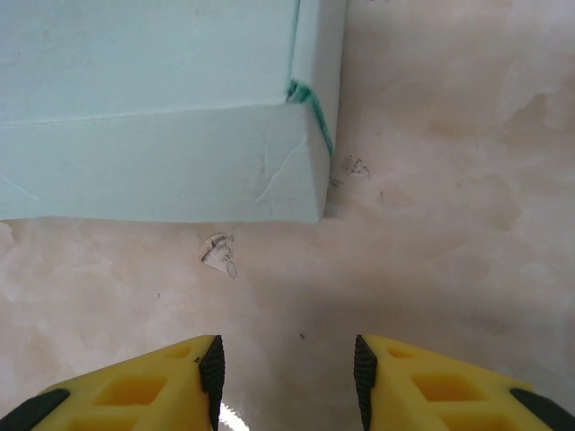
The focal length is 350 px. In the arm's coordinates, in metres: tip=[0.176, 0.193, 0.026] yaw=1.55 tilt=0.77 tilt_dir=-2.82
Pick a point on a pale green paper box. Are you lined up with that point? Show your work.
Pale green paper box: pixel (148, 109)
Going straight down, the gripper lands at: (307, 346)
Offset right in the picture ≈ -0.030 m
Offset up in the picture ≈ 0.062 m
Picture right, in the arm's axes = (cos(yaw), sin(yaw)) = (cos(1.55), sin(1.55)) = (0.021, 1.000)
Picture up, in the arm's axes = (-sin(yaw), cos(yaw)) = (-1.000, 0.021)
Move = offset right · picture right + offset up · picture up = -0.030 · (0.021, 1.000) + 0.062 · (-1.000, 0.021) = (-0.063, -0.029) m
Goal = tip + move = (0.176, 0.193) + (-0.063, -0.029) = (0.113, 0.164) m
Length of the move = √((-0.063)² + (-0.029)²) = 0.069 m
Lined up (within 0.02 m)? 0.069 ≥ 0.02, so no
